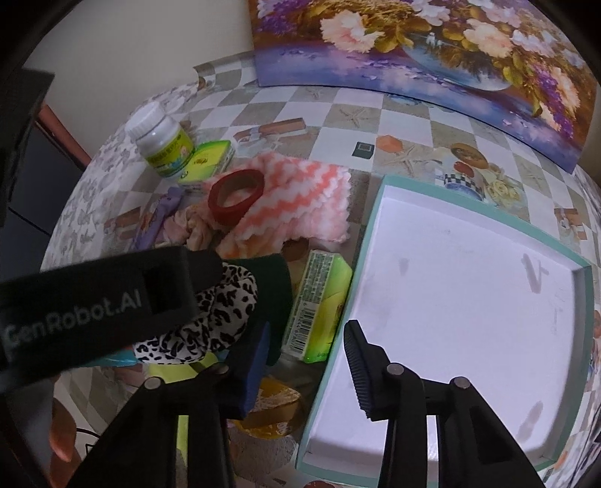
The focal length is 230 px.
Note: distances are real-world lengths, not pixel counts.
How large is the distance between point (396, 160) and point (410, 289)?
13.8 centimetres

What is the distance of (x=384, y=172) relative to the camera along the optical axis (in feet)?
0.684

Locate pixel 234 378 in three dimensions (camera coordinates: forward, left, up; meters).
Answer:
(0.073, 0.025, -0.041)

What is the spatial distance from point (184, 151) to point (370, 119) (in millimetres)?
232

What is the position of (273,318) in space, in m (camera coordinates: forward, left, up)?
(0.132, 0.018, -0.032)

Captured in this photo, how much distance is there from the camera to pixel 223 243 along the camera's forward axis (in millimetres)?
176

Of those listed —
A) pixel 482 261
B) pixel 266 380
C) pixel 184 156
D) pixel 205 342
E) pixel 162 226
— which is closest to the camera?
pixel 205 342

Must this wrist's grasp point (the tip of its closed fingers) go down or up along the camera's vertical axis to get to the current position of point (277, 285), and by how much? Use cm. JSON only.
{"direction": "up", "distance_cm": 2.3}

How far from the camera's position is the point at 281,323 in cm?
13.3

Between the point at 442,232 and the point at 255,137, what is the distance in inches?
9.40

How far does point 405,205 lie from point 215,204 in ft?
0.547

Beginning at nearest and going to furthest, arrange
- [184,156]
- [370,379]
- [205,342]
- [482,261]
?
[370,379] < [205,342] < [482,261] < [184,156]

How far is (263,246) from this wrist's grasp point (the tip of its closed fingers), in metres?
0.071

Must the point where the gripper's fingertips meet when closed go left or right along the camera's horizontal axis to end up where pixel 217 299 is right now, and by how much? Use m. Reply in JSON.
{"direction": "left", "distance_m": 0.047}

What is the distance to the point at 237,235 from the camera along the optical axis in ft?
0.530

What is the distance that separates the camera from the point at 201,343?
0.109 metres

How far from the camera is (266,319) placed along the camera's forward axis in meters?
0.130

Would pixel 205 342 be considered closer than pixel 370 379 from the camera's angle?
No

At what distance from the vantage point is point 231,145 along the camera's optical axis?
23.6cm

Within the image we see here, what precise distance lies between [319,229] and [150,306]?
0.148 m

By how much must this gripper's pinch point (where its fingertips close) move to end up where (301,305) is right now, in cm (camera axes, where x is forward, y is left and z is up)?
(0.1, 0.3, 1.3)

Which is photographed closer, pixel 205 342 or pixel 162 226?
pixel 205 342

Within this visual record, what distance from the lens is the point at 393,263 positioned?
174 mm

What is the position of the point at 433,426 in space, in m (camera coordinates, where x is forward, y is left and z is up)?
(0.125, -0.100, -0.127)

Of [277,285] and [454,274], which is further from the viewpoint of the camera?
[454,274]

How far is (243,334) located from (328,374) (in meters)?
0.060

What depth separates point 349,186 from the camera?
20.4 cm
